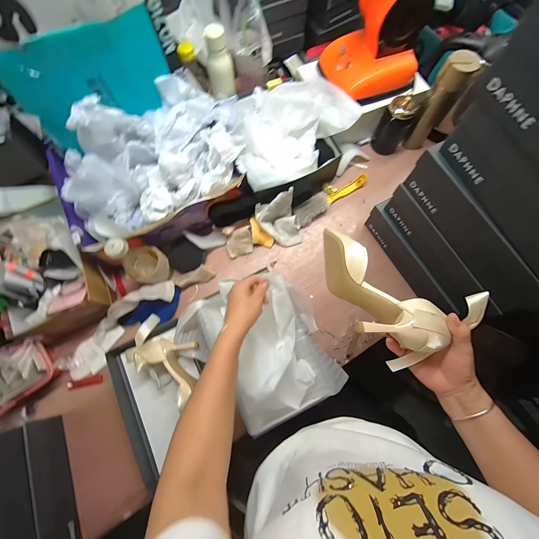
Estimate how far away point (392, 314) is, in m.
0.354
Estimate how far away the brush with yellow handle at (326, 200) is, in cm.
71.6
